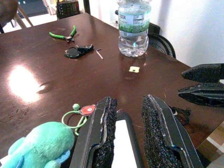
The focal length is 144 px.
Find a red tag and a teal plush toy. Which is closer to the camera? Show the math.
Red tag: at (82, 112), depth ~ 25.1 cm
Teal plush toy: at (39, 147), depth ~ 16.5 cm
Depths: 16.5 < 25.1
Closer: teal plush toy
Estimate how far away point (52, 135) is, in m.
0.178
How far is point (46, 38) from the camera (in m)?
0.473
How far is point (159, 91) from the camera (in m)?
0.286
